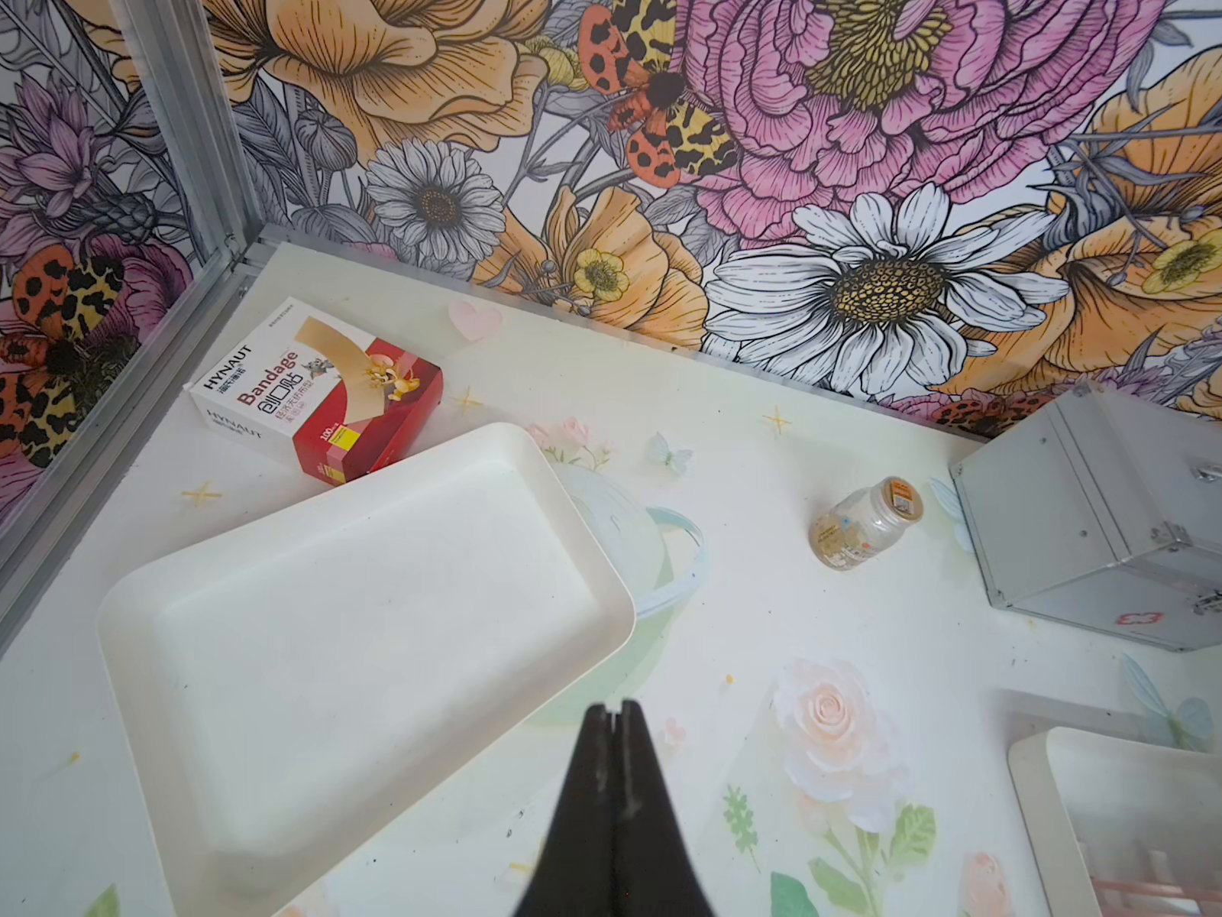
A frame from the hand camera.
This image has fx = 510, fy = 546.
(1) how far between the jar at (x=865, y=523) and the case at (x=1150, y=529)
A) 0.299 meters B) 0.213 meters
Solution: B) 0.213 meters
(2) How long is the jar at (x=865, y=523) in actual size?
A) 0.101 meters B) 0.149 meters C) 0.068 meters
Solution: A) 0.101 meters
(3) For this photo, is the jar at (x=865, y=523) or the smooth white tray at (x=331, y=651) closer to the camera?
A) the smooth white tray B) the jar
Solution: A) the smooth white tray
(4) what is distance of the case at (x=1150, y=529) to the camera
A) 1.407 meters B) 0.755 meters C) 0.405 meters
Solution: C) 0.405 meters
